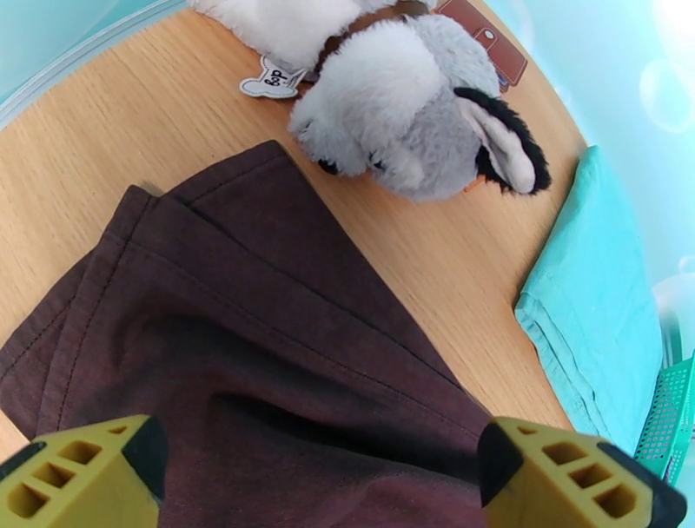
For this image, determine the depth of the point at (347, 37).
Depth: 147mm.
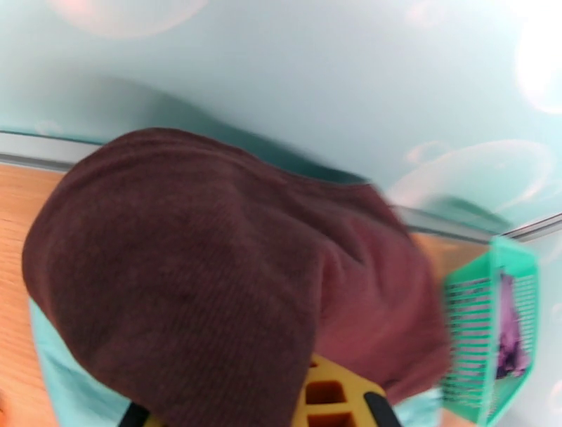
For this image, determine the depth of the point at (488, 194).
Depth: 340mm.
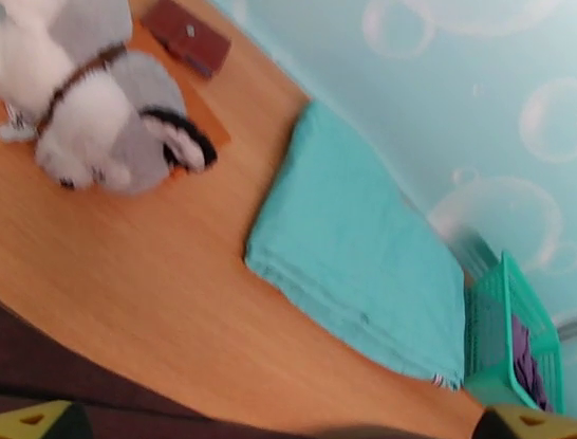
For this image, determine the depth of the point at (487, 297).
Depth: 670mm.
